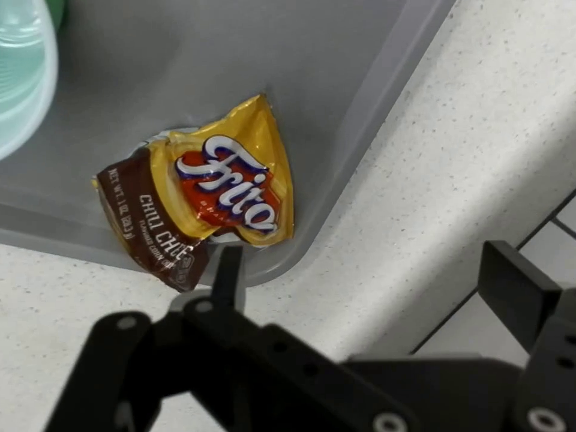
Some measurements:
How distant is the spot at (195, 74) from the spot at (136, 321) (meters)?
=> approx 0.192m
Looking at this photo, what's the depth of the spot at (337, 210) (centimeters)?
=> Estimated at 34.6cm.
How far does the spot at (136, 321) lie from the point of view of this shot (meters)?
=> The spot at (136, 321) sits about 0.106m away.
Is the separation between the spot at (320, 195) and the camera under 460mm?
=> Yes
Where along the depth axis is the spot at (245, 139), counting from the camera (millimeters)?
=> It's about 270mm away.
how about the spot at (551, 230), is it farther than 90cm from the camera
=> No
